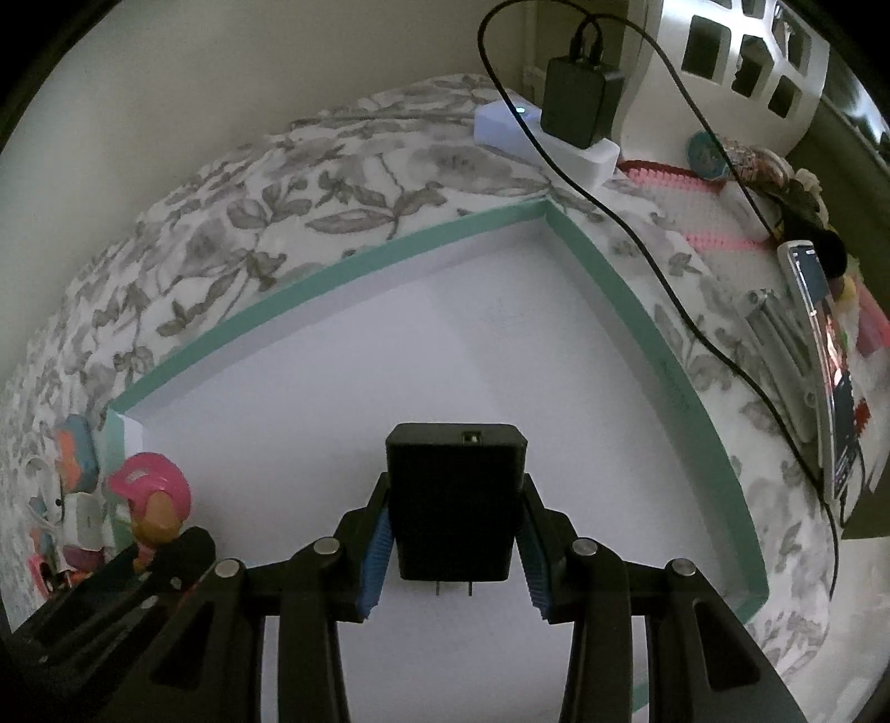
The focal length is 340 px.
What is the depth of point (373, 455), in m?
0.146
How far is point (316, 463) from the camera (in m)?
0.146
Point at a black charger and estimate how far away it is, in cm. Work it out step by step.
Location: (455, 501)
Edge pixels: (387, 504), (522, 506)
Size in the image = √((522 − 387)² + (506 − 504)²) = 135 px
Actual size ≈ 4.2 cm
Depth = focal length × actual size ÷ size in the image = 340 × 4.2 ÷ 135 = 10.6 cm
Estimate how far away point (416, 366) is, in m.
0.159
